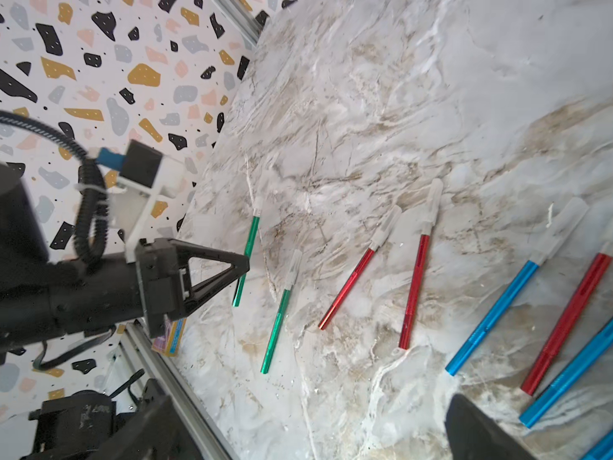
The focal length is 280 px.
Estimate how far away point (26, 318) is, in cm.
19.4
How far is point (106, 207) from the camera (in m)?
0.229
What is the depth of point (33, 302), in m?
0.196
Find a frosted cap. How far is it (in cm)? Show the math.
Pixel: (388, 224)
Opposite edges: (371, 248), (399, 207)
Size in pixels = √((399 − 371)² + (248 − 207)²) = 50 px
Real size ≈ 4.8 cm
Depth = focal length × real size / size in pixels = 280 × 4.8 / 50 = 26.9 cm
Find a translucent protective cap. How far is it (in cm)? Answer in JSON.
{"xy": [575, 210], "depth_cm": 18.7}
